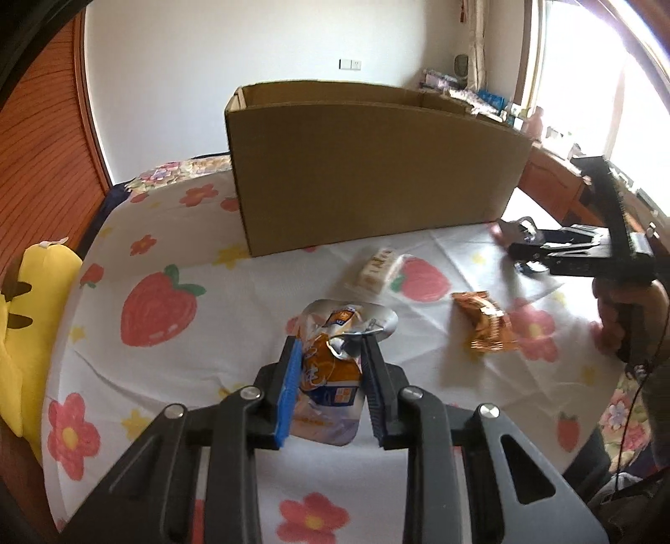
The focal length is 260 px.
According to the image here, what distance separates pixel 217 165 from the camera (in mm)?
915

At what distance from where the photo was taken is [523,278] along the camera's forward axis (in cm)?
20.7

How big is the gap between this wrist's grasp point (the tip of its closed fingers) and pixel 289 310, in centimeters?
5.3

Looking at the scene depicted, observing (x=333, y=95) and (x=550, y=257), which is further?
(x=333, y=95)

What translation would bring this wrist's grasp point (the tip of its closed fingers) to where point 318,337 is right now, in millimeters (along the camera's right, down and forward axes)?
(-6, -9, -20)

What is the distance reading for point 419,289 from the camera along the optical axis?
7.54 inches

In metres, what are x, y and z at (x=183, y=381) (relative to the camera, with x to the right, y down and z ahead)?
(-0.092, 0.064, 0.130)

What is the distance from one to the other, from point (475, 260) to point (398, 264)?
0.090 meters

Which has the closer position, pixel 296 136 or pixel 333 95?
pixel 296 136

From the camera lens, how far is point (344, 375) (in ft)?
0.333

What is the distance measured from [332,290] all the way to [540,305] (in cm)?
19.7

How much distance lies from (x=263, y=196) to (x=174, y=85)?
72.49 inches

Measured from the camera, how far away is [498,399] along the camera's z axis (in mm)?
127

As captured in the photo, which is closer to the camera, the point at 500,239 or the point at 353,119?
the point at 353,119

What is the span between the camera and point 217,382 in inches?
5.22

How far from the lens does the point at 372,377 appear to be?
0.286 feet

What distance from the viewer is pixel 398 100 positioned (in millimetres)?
334

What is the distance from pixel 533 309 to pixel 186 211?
37.6 cm

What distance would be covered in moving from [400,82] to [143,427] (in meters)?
2.318

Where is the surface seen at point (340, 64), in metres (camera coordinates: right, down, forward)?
(0.056, -1.535, 1.384)

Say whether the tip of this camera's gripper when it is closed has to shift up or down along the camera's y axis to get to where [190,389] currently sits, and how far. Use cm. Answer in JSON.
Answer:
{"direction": "down", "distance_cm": 3.2}

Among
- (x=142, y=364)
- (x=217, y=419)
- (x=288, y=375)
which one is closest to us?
(x=217, y=419)

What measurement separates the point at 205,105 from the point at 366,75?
3.908 feet

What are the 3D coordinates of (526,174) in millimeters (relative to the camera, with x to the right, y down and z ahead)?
(1067, -566, 1031)

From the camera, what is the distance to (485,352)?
5.49 inches

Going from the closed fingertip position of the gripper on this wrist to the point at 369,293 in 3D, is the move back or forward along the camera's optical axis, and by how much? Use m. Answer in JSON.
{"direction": "forward", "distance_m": 0.055}

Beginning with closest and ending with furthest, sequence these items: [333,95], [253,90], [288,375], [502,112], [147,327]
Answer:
[288,375] → [147,327] → [253,90] → [333,95] → [502,112]
